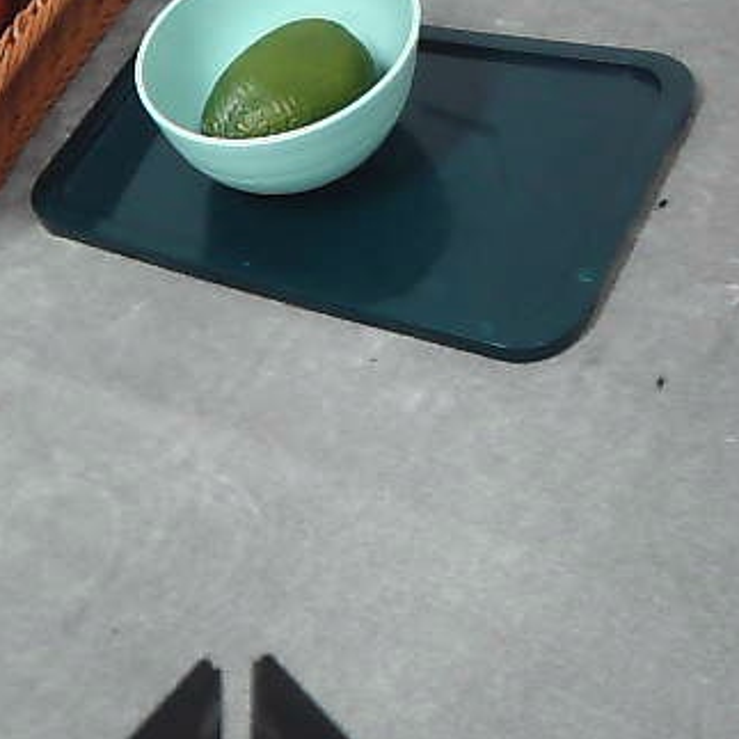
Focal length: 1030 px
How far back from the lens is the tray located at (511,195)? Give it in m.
Roughly 0.42m from the viewpoint.
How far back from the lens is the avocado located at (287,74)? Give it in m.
Roughly 0.42m from the viewpoint.
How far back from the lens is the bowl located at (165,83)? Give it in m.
Roughly 0.44m from the viewpoint.
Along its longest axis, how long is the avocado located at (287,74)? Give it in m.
0.07m end to end.
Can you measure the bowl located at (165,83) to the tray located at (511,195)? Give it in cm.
15cm or so.
